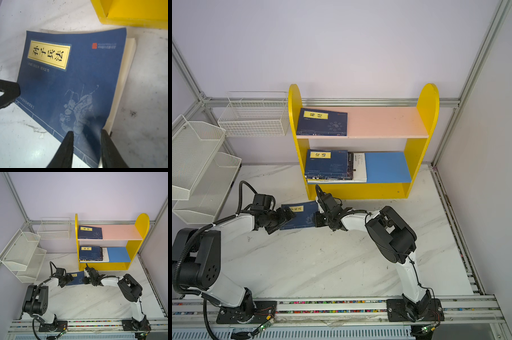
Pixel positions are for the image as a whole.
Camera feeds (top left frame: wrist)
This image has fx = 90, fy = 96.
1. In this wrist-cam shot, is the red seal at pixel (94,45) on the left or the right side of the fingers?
right
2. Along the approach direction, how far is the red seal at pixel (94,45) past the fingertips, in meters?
0.055
